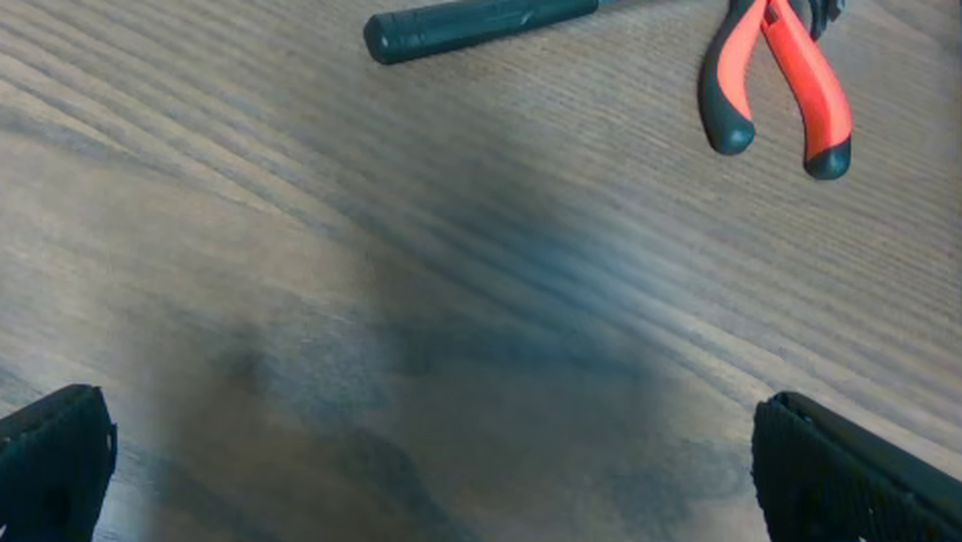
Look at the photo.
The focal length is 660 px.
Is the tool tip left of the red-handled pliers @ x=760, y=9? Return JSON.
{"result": true}
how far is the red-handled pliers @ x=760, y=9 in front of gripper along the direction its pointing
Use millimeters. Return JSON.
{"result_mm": 179}
